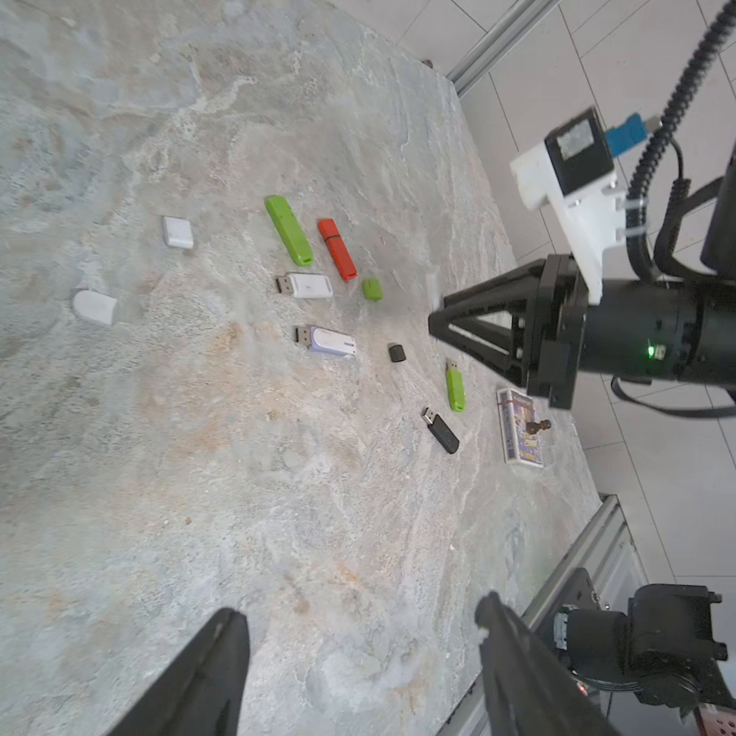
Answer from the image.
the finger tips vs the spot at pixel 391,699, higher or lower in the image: higher
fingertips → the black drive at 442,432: 0.319 m
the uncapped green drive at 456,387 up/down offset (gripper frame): 0.113 m down
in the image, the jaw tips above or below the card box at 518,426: below
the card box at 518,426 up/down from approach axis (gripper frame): 0.177 m down
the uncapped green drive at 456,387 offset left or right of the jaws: 0.096 m to the right
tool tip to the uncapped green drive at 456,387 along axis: 0.332 m
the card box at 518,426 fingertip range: 0.440 m
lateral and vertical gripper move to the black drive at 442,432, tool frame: 0.074 m to the right, then 0.134 m down
